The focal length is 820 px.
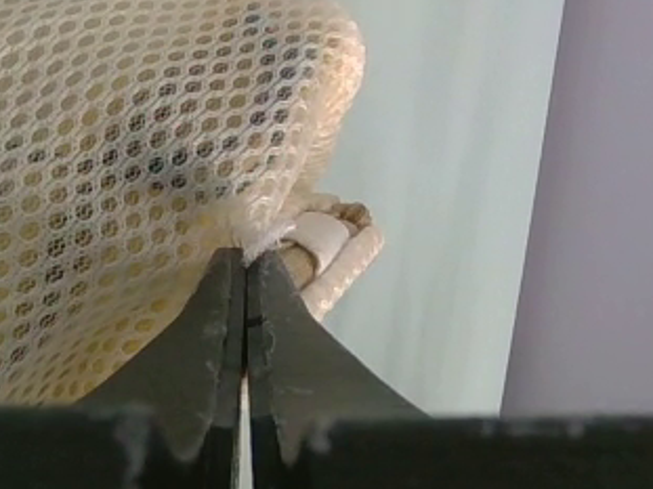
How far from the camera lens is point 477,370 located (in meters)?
0.719

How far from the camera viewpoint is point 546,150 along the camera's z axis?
2.772ft

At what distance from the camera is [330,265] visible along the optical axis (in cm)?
16.1

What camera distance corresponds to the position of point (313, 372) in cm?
9.0

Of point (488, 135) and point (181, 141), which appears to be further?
point (488, 135)

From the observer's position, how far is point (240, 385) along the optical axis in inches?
3.61

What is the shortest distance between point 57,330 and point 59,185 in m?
0.024

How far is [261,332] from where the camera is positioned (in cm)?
10.2

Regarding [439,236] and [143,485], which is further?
[439,236]

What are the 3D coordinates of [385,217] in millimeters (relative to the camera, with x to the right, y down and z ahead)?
(31, -16, 456)

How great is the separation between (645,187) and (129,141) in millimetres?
755

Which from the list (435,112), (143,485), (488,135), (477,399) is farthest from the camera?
(477,399)

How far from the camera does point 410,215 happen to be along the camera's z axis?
0.495 m

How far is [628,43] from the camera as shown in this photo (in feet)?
2.681

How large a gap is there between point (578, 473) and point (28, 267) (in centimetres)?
11.5

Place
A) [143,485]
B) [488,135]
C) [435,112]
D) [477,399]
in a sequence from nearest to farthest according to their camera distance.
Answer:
[143,485], [435,112], [488,135], [477,399]

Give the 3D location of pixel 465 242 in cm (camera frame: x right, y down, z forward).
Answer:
(9.9, -0.4, 61.2)

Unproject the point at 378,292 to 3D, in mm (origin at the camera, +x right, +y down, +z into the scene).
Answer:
(28, 26, 470)

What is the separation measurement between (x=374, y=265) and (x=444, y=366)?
19.2 centimetres

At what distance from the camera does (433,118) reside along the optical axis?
0.501 m

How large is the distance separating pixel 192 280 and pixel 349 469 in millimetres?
108
